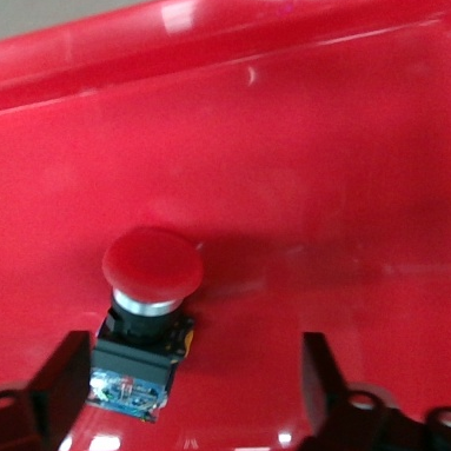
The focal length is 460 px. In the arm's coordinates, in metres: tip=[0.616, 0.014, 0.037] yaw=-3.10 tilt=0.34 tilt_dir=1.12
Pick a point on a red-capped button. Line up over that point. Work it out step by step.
Red-capped button: pixel (145, 319)
Going straight down, the gripper lands at: (214, 288)
Error right in the picture ≈ -0.020 m
Error up in the picture ≈ 0.008 m (measured in the arm's xy plane; from this camera angle, the point appears below the landing spot)
Picture right, in the arm's axes = (cos(yaw), sin(yaw)) = (cos(-3.10), sin(-3.10)) = (-0.999, -0.042)
Picture up, in the arm's axes = (-sin(yaw), cos(yaw)) = (0.042, -0.999)
Move = error right × picture right + error up × picture up = -0.020 × (-0.999, -0.042) + 0.008 × (0.042, -0.999) = (0.020, -0.007) m
Target = tip + move = (0.616, 0.014) + (0.020, -0.007) = (0.636, 0.007) m
Length of the move = √(0.020² + (-0.007)²) = 0.021 m
Lined up before moving (within 0.02 m)? 0.021 ≥ 0.02, so no
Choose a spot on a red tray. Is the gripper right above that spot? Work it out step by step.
Red tray: pixel (397, 184)
Going straight down, the gripper lands at: (214, 288)
Error right in the picture ≈ 0.070 m
Error up in the picture ≈ 0.051 m
Picture right, in the arm's axes = (cos(yaw), sin(yaw)) = (cos(-3.10), sin(-3.10)) = (-0.999, -0.042)
Picture up, in the arm's axes = (-sin(yaw), cos(yaw)) = (0.042, -0.999)
Move = error right × picture right + error up × picture up = 0.070 × (-0.999, -0.042) + 0.051 × (0.042, -0.999) = (-0.068, -0.054) m
Target = tip + move = (0.616, 0.014) + (-0.068, -0.054) = (0.548, -0.040) m
Length of the move = √((-0.068)² + (-0.054)²) = 0.087 m
Lined up (within 0.02 m)? 0.087 ≥ 0.02, so no
